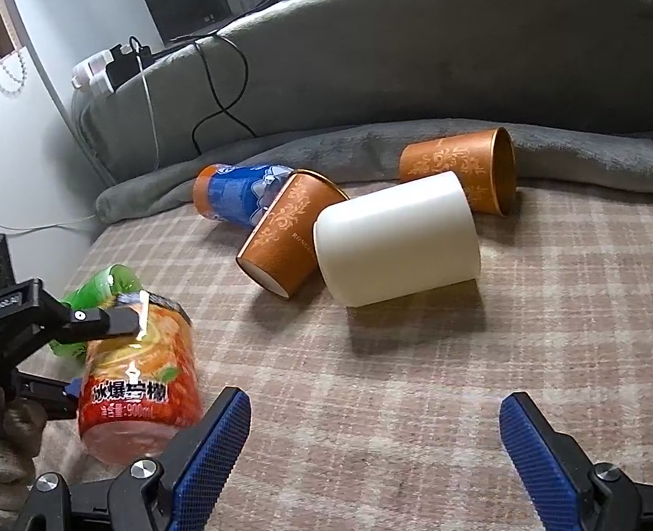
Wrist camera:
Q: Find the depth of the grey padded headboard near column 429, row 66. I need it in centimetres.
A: 30.2 centimetres.
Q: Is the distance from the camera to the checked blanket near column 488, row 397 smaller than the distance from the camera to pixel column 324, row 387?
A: Yes.
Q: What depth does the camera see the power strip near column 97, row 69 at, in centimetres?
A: 42.1 centimetres.
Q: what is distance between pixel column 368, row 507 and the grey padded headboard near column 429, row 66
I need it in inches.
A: 13.8 inches.
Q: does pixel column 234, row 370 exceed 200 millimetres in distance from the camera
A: Yes.
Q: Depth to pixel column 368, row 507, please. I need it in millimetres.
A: 160 millimetres.
